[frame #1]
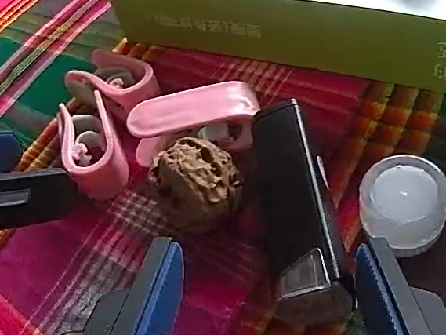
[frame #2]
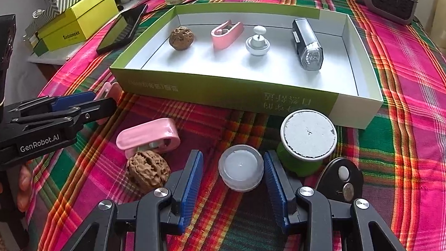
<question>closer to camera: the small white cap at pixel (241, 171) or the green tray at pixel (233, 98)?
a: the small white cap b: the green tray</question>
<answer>a</answer>
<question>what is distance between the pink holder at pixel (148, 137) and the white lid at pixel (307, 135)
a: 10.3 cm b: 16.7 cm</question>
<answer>a</answer>
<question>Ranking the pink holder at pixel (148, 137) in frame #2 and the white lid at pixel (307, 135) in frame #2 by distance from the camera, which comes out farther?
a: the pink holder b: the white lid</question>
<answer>a</answer>
